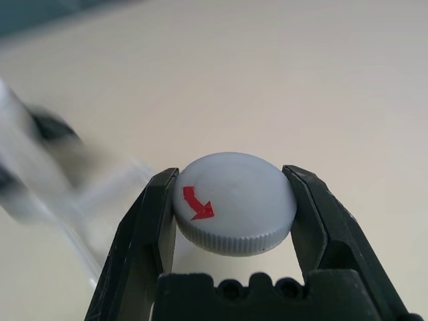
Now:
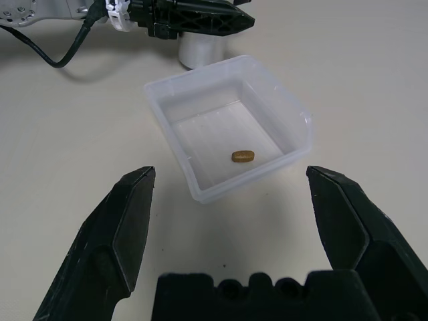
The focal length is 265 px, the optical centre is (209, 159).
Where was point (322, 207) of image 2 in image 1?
on the gripper
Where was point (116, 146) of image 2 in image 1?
[47, 267]
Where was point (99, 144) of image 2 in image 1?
[29, 270]
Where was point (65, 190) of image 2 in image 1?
out of view
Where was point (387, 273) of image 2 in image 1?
on the gripper
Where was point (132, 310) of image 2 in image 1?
out of view
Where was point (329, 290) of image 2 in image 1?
on the gripper
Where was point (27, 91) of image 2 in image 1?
out of view
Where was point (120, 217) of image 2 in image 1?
on the gripper
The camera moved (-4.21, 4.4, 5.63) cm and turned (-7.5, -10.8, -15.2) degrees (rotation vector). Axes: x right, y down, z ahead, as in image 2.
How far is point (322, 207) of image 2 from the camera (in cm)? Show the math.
Same point in image 1: it moves with the camera, so can't triangulate
Estimated depth ≈ 10.7 cm
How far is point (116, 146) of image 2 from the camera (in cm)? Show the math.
Same point in image 1: (47, 267)
Lens distortion: small
Without the rotation = (47, 267) rotated by (7.5, 10.8, 15.2) degrees = (98, 187)
Parallax in y = 187 - 146 = 41 px
Pixels from centre = 187 - 159 = 28 px
Depth = (focal length · move down - pixels from centre · move ahead) / parallax = (265 · 4.4 - 28 · 5.63) / 41 = (1166 - 157.64) / 41 = 1008.36 / 41 = 24.6 cm
